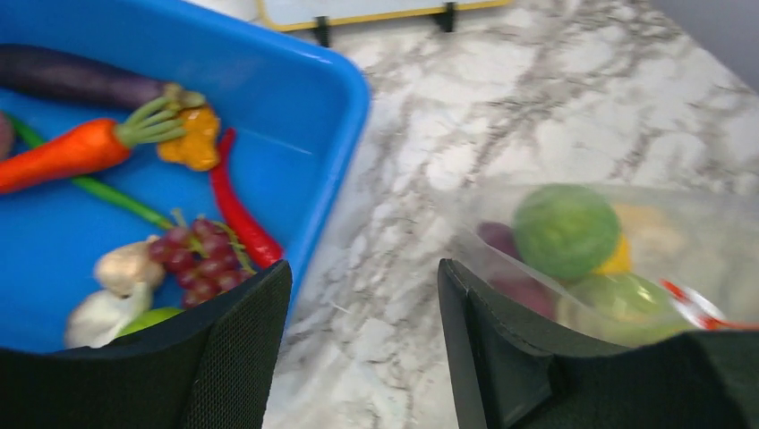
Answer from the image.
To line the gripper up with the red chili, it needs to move 3.9 in left.
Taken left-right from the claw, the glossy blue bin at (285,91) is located 2.9 in left.
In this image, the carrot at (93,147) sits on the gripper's left.
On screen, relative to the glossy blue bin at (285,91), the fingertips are lower.
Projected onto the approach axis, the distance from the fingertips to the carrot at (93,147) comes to 6.9 in.
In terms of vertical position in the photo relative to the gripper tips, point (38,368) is further down.
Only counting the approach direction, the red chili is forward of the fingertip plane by 4.6 in.
